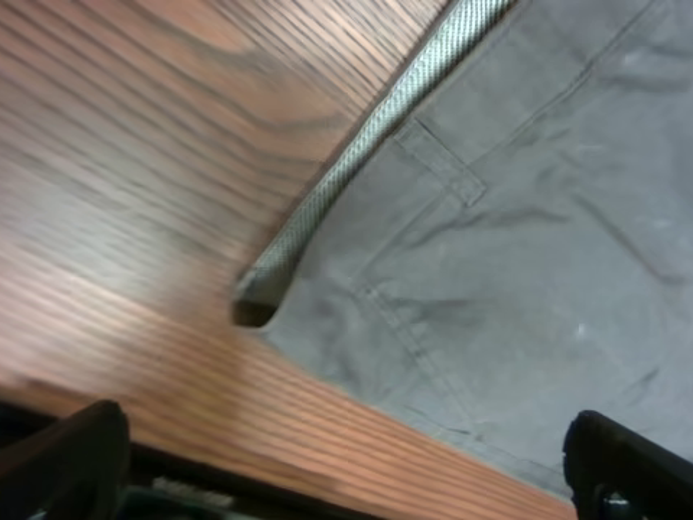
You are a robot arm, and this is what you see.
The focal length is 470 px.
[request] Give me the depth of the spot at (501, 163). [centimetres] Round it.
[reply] 21
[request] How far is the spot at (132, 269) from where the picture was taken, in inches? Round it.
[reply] 8
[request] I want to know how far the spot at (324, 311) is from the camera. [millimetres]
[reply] 233
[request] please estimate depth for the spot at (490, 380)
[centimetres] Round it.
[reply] 28
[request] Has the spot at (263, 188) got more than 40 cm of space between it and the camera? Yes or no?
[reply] No.
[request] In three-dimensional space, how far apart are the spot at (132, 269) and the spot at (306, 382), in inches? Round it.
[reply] 4
